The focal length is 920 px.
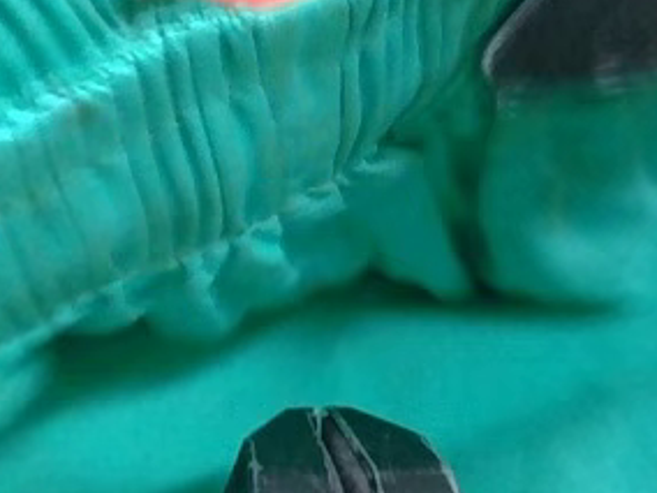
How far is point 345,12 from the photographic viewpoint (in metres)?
0.084

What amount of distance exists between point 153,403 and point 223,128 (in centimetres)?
3.5

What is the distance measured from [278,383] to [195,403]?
0.038ft

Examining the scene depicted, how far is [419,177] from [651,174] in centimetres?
3.4

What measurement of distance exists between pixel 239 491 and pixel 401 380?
4.6 centimetres

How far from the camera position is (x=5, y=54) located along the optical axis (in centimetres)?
8.3

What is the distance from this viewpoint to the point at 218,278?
0.097 meters

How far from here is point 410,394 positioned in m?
0.111

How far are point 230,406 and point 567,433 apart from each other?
0.040m

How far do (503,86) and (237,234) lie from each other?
0.098 feet

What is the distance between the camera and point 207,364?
107 millimetres

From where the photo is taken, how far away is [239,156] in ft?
0.280

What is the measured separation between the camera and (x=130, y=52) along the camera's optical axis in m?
0.080

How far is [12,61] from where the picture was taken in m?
0.083

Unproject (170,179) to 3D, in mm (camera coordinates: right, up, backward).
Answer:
(-15, 6, -83)

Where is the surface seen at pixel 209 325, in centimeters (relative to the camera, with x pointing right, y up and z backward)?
(-1.4, -0.9, -10.3)

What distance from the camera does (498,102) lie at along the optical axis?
0.339 feet

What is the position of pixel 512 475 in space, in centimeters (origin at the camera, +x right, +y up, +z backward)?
(2.1, -2.7, -10.6)
